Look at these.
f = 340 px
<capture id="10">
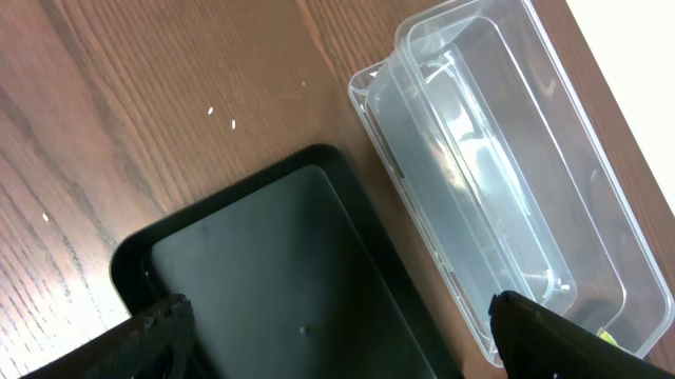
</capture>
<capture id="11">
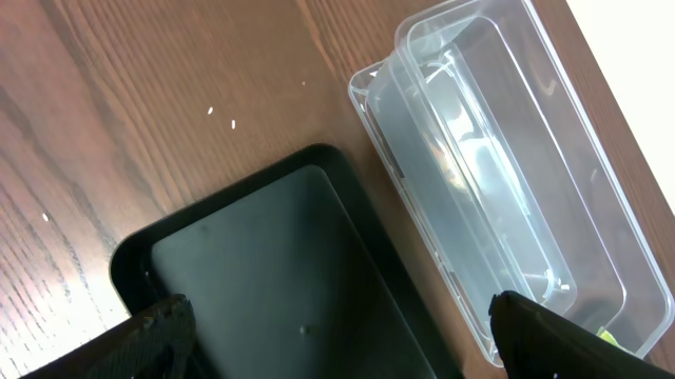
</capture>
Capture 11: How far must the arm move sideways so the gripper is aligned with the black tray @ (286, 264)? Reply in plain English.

About 4.6cm left.

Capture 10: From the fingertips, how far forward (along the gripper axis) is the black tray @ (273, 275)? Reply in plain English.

Approx. 15.8cm.

